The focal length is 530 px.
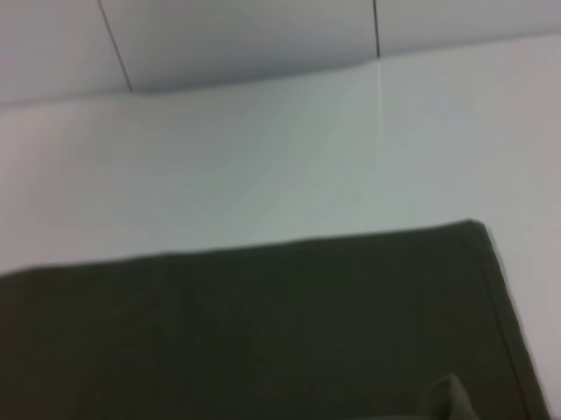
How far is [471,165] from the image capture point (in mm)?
511

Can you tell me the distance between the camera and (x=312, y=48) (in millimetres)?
767

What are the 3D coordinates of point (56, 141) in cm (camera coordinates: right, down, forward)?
(-32.1, -9.9, 75.0)

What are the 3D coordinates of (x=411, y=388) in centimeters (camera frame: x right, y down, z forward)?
(7.4, 10.4, 31.5)

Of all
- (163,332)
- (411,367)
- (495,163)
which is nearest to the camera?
(411,367)

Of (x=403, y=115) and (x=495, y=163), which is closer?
(x=495, y=163)

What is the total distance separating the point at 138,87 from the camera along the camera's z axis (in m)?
0.827

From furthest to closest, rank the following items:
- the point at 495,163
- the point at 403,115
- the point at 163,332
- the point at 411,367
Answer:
the point at 403,115
the point at 495,163
the point at 163,332
the point at 411,367

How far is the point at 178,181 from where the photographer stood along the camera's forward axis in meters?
0.591

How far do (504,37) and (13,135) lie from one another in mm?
719

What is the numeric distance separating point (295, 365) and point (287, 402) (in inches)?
1.12

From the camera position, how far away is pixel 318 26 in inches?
29.46

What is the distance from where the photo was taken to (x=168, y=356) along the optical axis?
0.372 metres

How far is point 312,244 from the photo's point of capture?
1.476 ft

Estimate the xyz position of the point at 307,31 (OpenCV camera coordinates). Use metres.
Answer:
(0.030, -0.255, 0.753)

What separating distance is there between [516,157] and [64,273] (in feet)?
1.414

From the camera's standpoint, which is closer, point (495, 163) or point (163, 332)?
point (163, 332)

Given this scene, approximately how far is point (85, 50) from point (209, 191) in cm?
38.7

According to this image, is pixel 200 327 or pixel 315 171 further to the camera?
pixel 315 171

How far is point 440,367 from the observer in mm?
324

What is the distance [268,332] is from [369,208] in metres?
0.165

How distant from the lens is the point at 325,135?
0.624m
